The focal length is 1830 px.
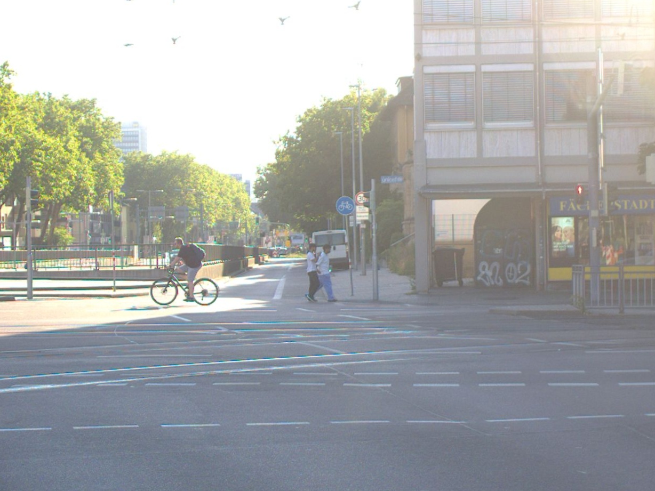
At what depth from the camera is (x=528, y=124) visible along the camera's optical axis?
5525 cm

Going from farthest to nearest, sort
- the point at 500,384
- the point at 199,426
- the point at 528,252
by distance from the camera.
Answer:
1. the point at 528,252
2. the point at 500,384
3. the point at 199,426

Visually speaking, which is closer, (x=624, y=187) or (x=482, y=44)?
(x=624, y=187)

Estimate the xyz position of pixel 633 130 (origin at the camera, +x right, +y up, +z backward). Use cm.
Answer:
(919, 343, -5498)

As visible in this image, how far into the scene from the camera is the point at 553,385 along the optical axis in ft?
62.6

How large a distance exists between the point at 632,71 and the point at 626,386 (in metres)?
37.0

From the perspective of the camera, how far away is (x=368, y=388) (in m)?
19.0

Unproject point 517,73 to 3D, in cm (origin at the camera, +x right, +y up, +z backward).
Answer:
(573, 515, -5519)

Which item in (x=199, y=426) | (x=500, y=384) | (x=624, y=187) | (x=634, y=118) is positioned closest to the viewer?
(x=199, y=426)

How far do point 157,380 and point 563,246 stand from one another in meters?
36.2

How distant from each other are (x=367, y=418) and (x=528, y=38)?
40642mm

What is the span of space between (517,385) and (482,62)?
3701 centimetres

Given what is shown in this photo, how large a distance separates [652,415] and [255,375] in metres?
5.94

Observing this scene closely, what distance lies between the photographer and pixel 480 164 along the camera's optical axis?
5538 centimetres

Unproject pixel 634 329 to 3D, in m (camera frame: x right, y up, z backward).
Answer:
(4.96, -1.36, -29.57)

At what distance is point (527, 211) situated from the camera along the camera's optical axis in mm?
59698

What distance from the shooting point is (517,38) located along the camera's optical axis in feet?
181

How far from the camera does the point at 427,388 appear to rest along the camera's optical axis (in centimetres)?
1886

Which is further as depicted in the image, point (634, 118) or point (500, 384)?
point (634, 118)

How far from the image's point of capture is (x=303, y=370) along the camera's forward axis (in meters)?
21.4

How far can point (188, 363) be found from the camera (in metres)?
22.8

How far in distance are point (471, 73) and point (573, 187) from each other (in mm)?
4922
